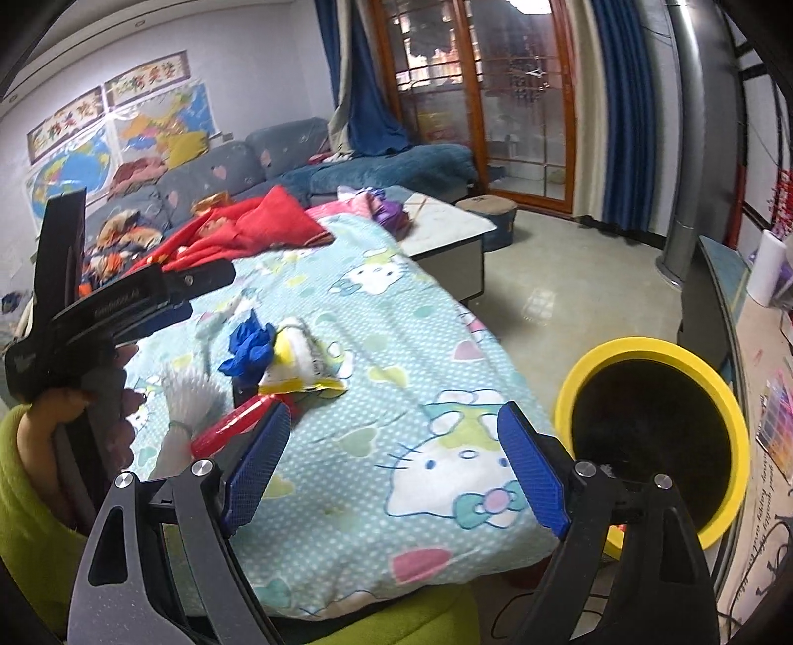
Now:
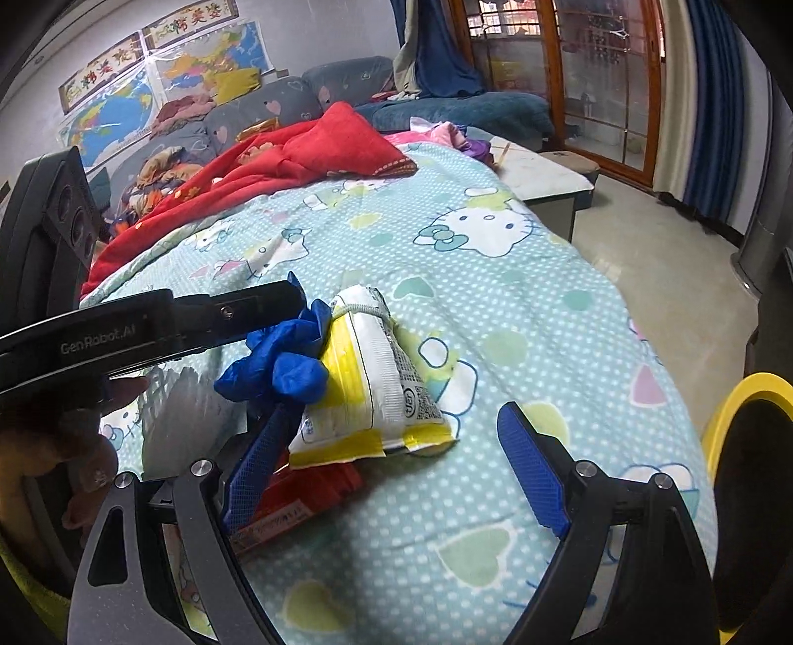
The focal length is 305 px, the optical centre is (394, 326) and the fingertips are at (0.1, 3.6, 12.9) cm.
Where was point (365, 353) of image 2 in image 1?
[293, 344]
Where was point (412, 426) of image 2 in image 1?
[319, 379]
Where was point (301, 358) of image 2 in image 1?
[261, 347]
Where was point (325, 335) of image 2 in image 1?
[273, 339]
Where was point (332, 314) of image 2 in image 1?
[277, 330]
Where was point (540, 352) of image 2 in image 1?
[394, 341]
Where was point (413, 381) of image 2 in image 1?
[319, 357]
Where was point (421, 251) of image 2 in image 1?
[331, 297]
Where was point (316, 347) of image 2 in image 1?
[269, 343]
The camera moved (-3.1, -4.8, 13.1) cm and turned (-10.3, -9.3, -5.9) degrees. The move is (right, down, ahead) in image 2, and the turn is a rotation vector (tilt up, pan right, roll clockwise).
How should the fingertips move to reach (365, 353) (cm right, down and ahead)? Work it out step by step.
Same point in image 1: (293, 344)
Lens distortion: small
With the camera's turn undone = (293, 344) rotated by (10.3, 9.3, 5.9) degrees = (347, 282)
Shift in y = 282 - 353 = -71 px
Pixels from centre = 282 - 326 = -44 px
Depth = (focal length * move down - pixels from centre * move ahead) / shift = (305 * (-4.8) - (-44) * 13.1) / (-71) = (-1464 - (-576.4)) / (-71) = -887.6 / (-71) = 12.5 cm
Right of the camera = (x - centre x) * depth / focal length = (365 - 394) * 12.5 / 305 = -1.2 cm
Down from the camera = (y - centre y) * depth / focal length = (353 - 326) * 12.5 / 305 = 1.1 cm
Offset = (right, down, depth) - fingertips = (-1.2, 1.1, 12.5) - (0.1, 3.6, 12.9) = (-1.3, -2.5, -0.4) cm
Would the fingertips close on that exact spot? no
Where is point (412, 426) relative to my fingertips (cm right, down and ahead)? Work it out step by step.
Same point in image 1: (319, 379)
Lens distortion: small
With the camera's turn undone = (319, 379) rotated by (10.3, 9.3, 5.9) degrees = (369, 318)
Shift in y = 318 - 426 = -108 px
Pixels from centre = 318 - 326 = -8 px
Depth = (focal length * move down - pixels from centre * move ahead) / shift = (305 * (-4.8) - (-8) * 13.1) / (-108) = (-1464 - (-104.8)) / (-108) = -1359.2 / (-108) = 12.6 cm
Right of the camera: about 0.8 cm
Down from the camera: about 4.3 cm
Offset = (right, down, depth) - fingertips = (0.8, 4.3, 12.6) - (0.1, 3.6, 12.9) = (0.7, 0.7, -0.3) cm
Would the fingertips close on that exact spot? yes
